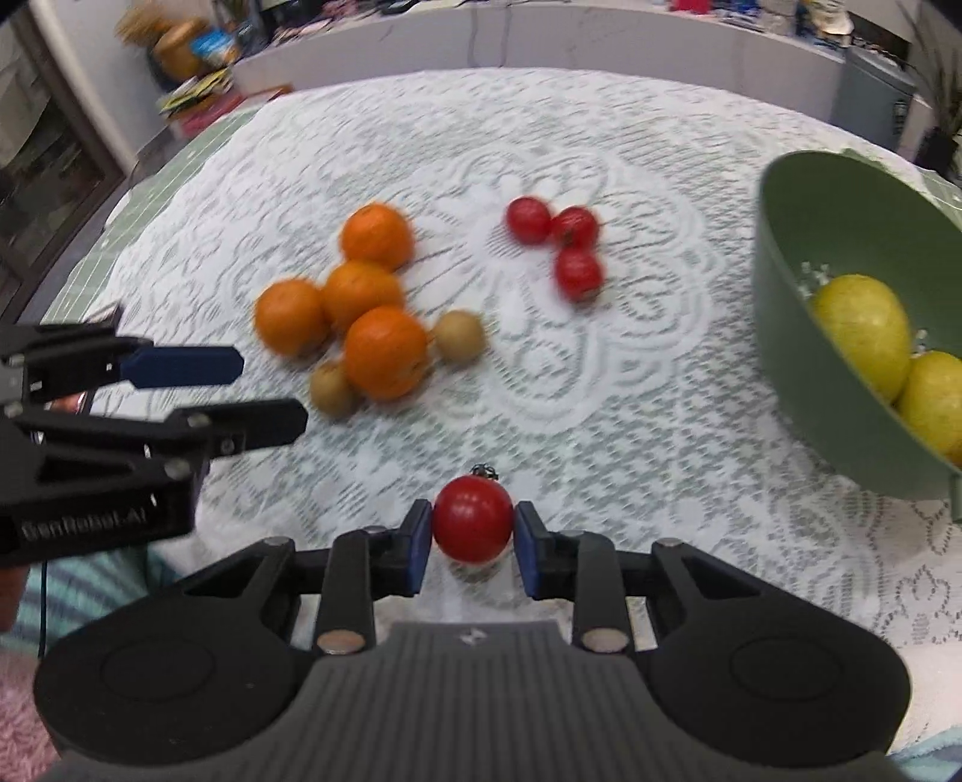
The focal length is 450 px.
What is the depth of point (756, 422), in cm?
18.8
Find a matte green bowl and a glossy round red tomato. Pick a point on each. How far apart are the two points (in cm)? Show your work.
Matte green bowl: at (788, 337), depth ≈ 14.0 cm
Glossy round red tomato: at (472, 527), depth ≈ 13.9 cm
Gap in the image plane ≈ 13.7 cm
Depth gap = 14.0 - 13.9 = 0.1 cm
Total distance = sqrt(gap in the image plane^2 + depth gap^2) = sqrt(13.7^2 + 0.1^2) = 13.7 cm
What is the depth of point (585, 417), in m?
0.206
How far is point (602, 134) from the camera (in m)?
0.325
